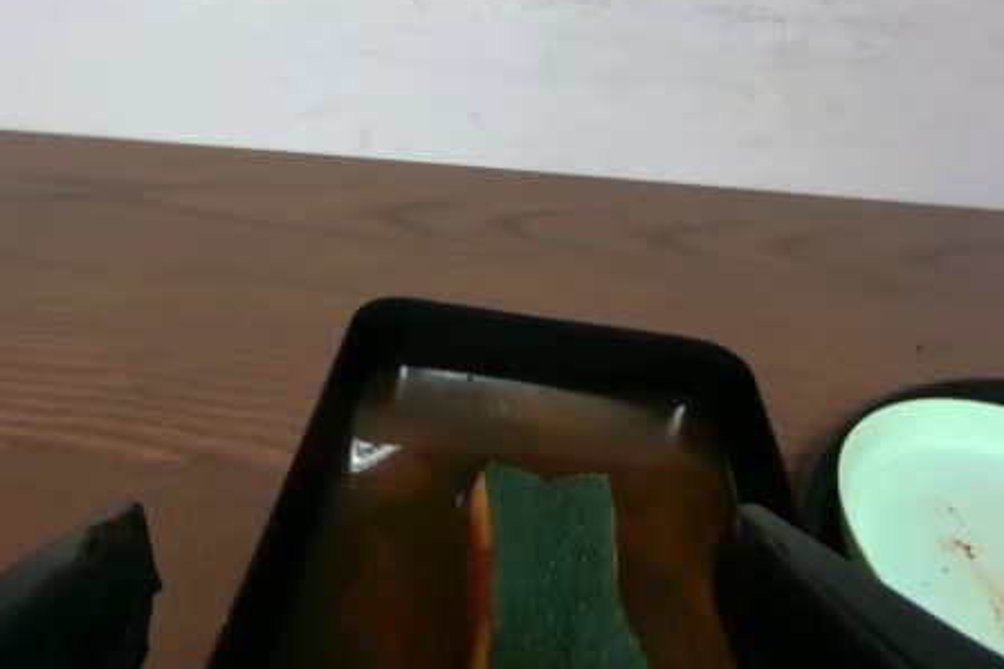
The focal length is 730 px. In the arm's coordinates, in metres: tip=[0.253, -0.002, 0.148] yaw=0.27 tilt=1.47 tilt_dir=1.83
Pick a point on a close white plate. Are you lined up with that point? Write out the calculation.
Close white plate: at (993, 497)
Where the gripper would land if lowered straight down: below the picture
Gap right in the picture ≈ 0.262 m
Gap up in the picture ≈ 0.161 m
Picture right, in the arm's axes = (cos(yaw), sin(yaw)) = (cos(0.27), sin(0.27)) = (0.964, 0.267)
Picture up, in the arm's axes = (-sin(yaw), cos(yaw)) = (-0.267, 0.964)
Move = gap right · picture right + gap up · picture up = 0.262 · (0.964, 0.267) + 0.161 · (-0.267, 0.964) = (0.210, 0.225) m
Target = tip + move = (0.253, -0.002) + (0.210, 0.225) = (0.463, 0.223) m
Distance to move = √(0.210² + 0.225²) = 0.308 m
Lined up (within 0.02 m)? 0.308 ≥ 0.02, so no
